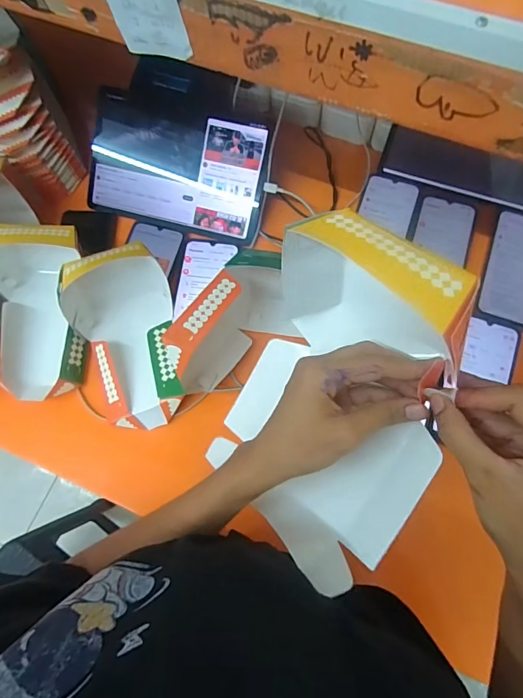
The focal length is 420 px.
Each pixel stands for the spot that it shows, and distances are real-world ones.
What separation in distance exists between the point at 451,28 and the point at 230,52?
5.70 inches

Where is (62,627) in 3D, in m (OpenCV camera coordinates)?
(-0.091, 0.127, 0.190)

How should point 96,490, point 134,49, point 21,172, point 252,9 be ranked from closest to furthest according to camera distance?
1. point 252,9
2. point 134,49
3. point 96,490
4. point 21,172

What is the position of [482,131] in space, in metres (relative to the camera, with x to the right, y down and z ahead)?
(0.143, -0.141, 0.269)

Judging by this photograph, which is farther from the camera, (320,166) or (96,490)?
(320,166)

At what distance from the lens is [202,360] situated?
516 millimetres

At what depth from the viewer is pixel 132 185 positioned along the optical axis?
588 millimetres

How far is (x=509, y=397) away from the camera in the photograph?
0.811 ft

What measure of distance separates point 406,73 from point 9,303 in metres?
0.507

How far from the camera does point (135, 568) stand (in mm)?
241

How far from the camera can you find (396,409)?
281 millimetres

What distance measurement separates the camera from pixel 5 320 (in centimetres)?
52.4

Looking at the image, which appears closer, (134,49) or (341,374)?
(341,374)

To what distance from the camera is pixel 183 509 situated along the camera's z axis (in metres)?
0.301

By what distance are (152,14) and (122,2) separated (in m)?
0.022

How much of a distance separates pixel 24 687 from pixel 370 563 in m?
0.204

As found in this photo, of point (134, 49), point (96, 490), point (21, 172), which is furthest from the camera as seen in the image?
point (21, 172)

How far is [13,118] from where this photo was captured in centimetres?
51.4

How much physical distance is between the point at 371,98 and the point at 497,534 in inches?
11.42

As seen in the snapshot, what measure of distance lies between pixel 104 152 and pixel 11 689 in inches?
23.51

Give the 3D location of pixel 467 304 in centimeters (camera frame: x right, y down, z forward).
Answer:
(10.6, -2.3, 21.5)

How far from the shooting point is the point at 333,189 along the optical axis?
1.986 ft
